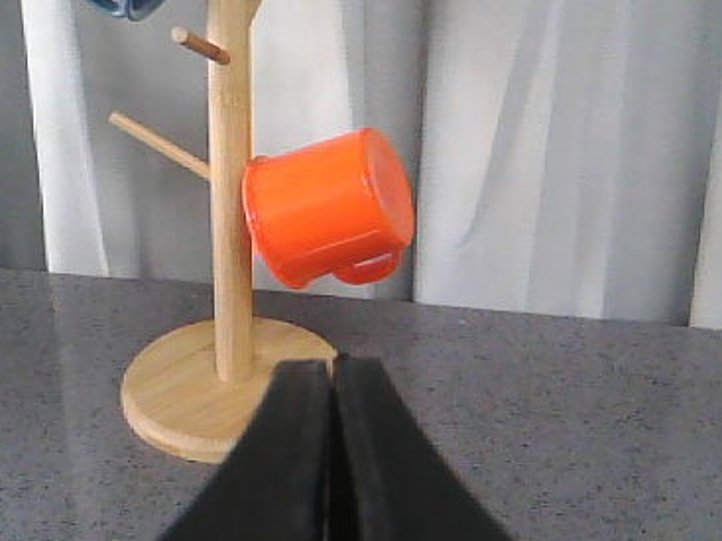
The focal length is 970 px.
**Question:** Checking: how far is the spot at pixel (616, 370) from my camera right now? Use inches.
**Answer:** 24.1

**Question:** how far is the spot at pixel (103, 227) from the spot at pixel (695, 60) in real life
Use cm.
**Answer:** 41.2

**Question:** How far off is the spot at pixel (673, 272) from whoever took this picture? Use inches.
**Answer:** 26.2

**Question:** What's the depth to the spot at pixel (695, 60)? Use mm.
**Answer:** 601

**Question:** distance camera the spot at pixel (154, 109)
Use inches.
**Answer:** 26.4

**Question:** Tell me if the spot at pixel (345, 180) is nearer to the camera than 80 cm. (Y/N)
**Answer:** Y

